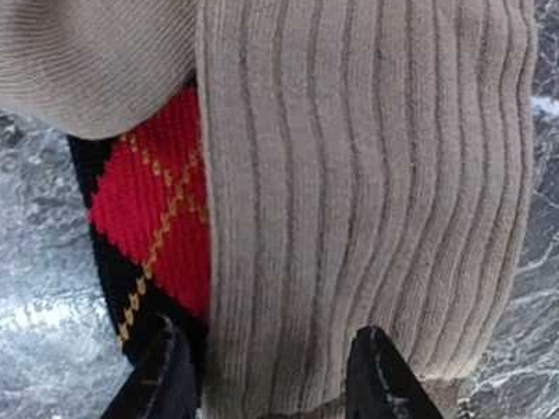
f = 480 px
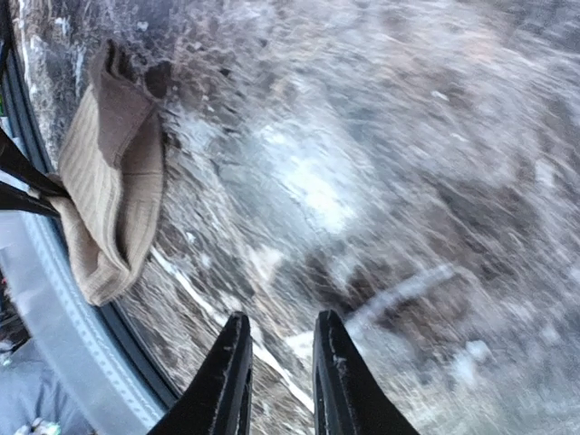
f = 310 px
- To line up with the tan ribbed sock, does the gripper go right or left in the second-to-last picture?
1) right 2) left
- 1
